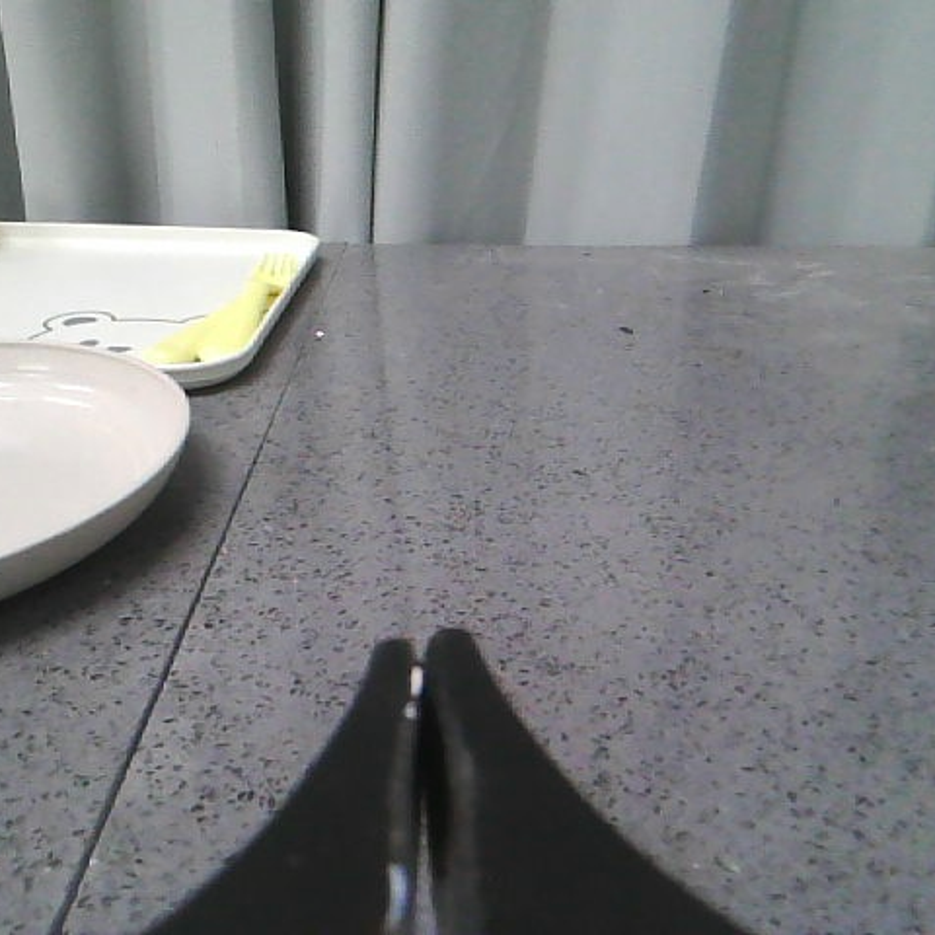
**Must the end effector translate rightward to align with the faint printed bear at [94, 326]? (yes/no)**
no

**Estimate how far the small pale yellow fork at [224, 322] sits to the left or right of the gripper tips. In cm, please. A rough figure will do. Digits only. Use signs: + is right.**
-10

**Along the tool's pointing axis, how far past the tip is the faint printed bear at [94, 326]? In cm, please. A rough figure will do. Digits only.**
40

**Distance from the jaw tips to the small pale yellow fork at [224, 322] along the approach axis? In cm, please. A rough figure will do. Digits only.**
37

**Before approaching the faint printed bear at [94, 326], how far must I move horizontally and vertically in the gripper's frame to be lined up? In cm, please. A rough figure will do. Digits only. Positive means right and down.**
[-18, 5]

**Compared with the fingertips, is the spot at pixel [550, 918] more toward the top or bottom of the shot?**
bottom

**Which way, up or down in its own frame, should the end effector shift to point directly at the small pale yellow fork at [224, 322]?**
down

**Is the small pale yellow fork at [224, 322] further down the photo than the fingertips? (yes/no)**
no

